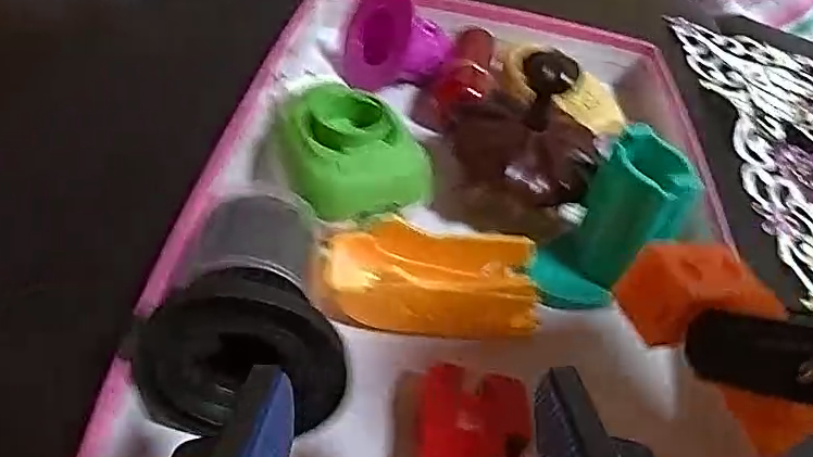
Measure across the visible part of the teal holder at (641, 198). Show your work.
Physical span ≈ 6.9 cm
Edges: (561, 307), (675, 148)
Span in pixels = √((675 − 561)² + (307 − 148)²) = 196 px
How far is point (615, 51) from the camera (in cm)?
34.6
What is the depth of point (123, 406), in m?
0.158
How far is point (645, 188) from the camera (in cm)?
20.8
